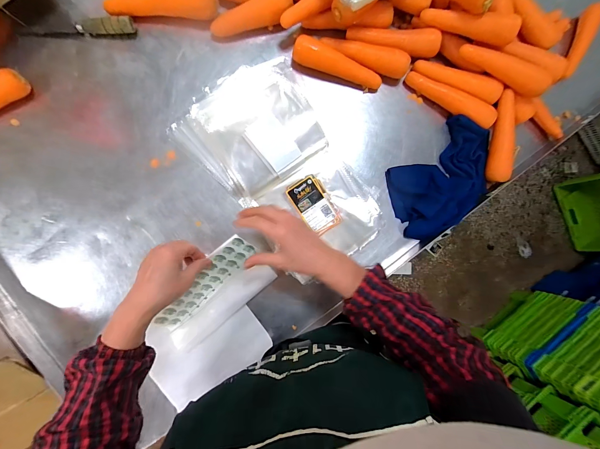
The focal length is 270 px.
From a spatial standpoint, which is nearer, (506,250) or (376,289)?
(376,289)

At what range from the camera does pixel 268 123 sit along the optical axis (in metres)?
0.506

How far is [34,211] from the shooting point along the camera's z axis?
1.663 ft

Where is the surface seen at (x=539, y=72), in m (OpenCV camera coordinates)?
(0.491, -0.312, 0.537)

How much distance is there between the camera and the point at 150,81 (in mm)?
528

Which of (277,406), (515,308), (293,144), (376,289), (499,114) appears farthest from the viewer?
(515,308)

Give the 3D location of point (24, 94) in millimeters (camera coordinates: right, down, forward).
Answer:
(-488, -233, 496)

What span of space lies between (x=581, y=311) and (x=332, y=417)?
7.456ft

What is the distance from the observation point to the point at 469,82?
54.2cm

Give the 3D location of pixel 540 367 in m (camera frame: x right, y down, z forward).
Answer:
(1.119, 0.662, 1.245)

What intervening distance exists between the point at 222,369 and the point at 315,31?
0.718m

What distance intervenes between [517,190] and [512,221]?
9.95 inches

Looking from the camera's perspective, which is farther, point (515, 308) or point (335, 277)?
point (515, 308)

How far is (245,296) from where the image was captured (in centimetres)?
52.1

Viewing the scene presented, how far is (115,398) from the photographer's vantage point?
33.2cm

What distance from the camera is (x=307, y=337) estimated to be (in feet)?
1.553

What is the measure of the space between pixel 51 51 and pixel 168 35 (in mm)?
210

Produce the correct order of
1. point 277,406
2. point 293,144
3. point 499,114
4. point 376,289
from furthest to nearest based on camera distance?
1. point 499,114
2. point 293,144
3. point 376,289
4. point 277,406

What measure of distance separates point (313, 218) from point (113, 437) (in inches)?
16.25

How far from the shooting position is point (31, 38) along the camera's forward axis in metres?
0.513

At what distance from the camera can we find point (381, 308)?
0.366m

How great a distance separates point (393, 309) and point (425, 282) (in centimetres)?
136.0

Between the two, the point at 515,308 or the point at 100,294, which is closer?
the point at 100,294
